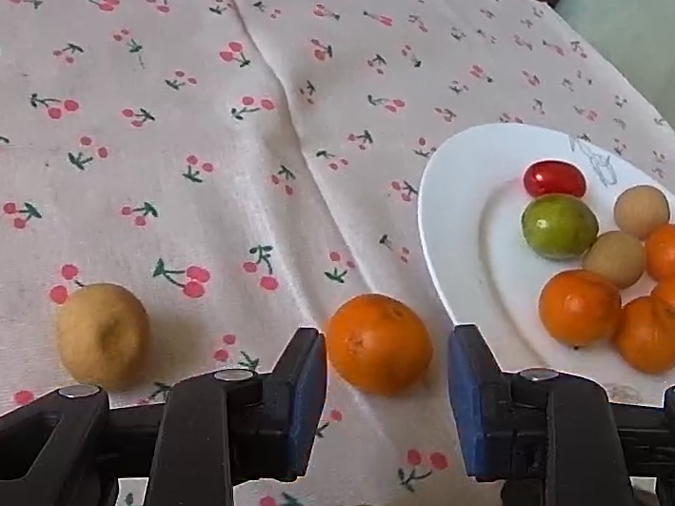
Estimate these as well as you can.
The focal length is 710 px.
Q: Sorting by position in the frame with the highest in the image listed first, which of the small orange fruit at <379, 346> or the cherry tomato at <543, 178> comes first?
A: the cherry tomato
Q: Were the small orange fruit at <379, 346> and the cherry tomato at <543, 178> swapped, would the camera then see the small orange fruit at <379, 346> to the right or left of the cherry tomato at <543, 178>?
A: right
Q: To centre the cherry tomato at <543, 178> in the photo, should the camera be panned right or left?
A: right
Q: Sorting items by how far they are from the camera, farthest first, does the cherry tomato at <543, 178> come after the small orange fruit at <379, 346>?
A: no
